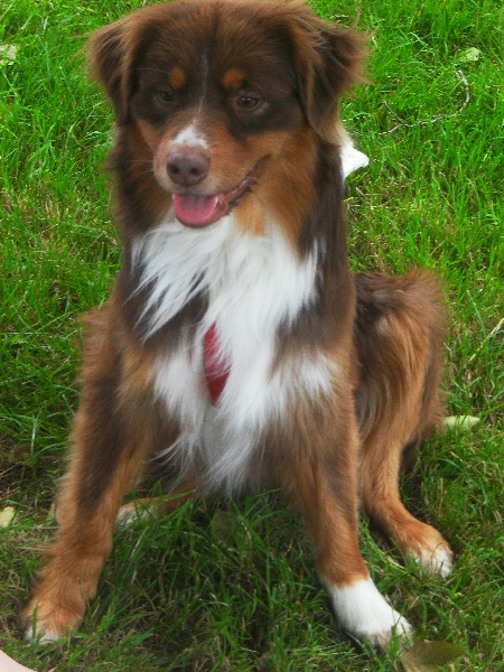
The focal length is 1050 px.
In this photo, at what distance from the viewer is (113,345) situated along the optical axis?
10.3 ft

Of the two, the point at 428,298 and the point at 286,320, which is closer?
the point at 286,320

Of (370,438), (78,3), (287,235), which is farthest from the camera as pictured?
(78,3)

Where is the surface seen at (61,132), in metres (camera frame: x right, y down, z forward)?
(-0.86, -0.91, 4.71)

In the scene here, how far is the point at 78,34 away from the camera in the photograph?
508cm

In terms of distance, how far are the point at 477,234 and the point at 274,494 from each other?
1601 mm

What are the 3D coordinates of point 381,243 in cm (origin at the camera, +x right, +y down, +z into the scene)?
(54, -39, 439)

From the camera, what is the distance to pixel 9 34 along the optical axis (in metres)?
5.15

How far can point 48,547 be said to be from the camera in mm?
3285

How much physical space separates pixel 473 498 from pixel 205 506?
3.02ft

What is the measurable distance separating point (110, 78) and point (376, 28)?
2.47 metres

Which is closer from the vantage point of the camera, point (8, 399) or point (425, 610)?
point (425, 610)

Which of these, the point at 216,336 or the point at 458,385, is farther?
the point at 458,385

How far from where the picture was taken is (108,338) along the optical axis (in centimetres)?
318

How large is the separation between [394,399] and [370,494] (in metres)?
0.33

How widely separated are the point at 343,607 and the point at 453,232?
1.86 metres

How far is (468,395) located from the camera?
3922 millimetres

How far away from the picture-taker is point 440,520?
11.6 ft

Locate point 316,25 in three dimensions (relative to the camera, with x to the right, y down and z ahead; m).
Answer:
(0.17, -0.83, 2.81)

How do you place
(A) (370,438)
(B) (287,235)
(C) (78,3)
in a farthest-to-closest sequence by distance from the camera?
(C) (78,3), (A) (370,438), (B) (287,235)

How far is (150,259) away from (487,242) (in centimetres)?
198

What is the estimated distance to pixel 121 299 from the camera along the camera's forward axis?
3082 millimetres

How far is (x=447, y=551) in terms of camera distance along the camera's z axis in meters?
3.40
